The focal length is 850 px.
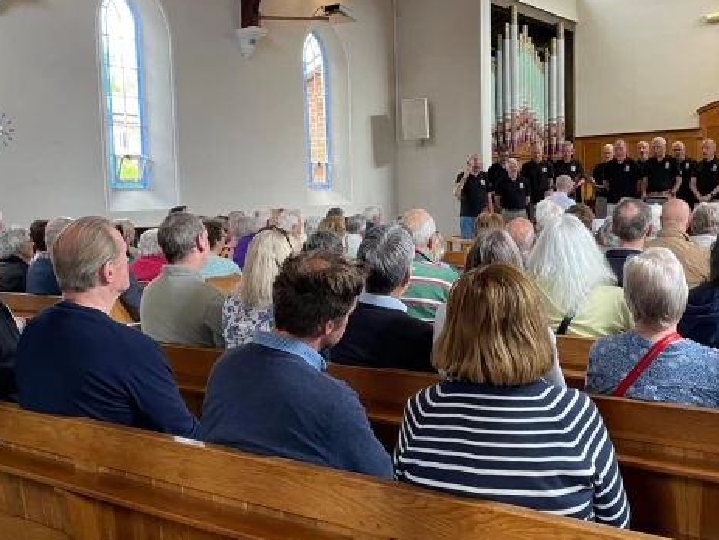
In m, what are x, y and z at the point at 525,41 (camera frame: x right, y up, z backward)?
(2.70, 3.73, -13.68)

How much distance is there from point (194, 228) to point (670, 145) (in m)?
11.9

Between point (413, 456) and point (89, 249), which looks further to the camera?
point (89, 249)

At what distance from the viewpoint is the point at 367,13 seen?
12.3 meters

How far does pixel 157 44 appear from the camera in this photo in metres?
9.76

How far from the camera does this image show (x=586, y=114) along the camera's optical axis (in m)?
14.6

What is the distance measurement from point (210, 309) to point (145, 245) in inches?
80.2

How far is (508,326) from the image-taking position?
5.36 feet

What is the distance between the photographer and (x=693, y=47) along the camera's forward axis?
1340cm

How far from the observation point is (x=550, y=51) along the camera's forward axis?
14.5 meters

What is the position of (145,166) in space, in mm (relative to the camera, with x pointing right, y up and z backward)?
(-2442, 1182, -9842)

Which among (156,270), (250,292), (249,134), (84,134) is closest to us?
(250,292)

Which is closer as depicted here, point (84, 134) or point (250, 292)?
point (250, 292)

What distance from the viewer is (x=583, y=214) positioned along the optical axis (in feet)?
17.6

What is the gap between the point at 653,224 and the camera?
20.8 ft

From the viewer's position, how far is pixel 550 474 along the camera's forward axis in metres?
1.55

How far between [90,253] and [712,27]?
13120 mm

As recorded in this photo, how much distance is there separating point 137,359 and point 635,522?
133 centimetres

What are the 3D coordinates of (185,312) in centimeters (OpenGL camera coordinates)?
(-71, -17, -355)

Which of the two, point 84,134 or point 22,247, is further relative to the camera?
point 84,134

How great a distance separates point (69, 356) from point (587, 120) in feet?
44.6

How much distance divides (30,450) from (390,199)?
11.0 m

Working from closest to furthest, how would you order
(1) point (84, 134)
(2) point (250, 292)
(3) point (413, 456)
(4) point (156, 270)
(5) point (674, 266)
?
(3) point (413, 456) → (5) point (674, 266) → (2) point (250, 292) → (4) point (156, 270) → (1) point (84, 134)
